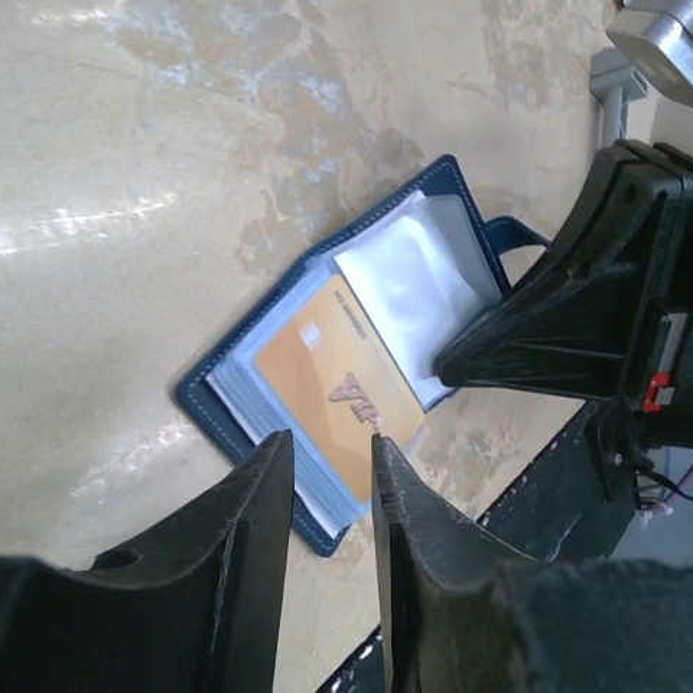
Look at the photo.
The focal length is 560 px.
Is the straight-line distance from the robot's fingertips to the blue card holder at x=504, y=234 more than 38cm?
Options: Yes | No
No

From the gripper's fingertips, is the gold credit card at most 3.7cm away in a straight line?
Options: Yes | No
No

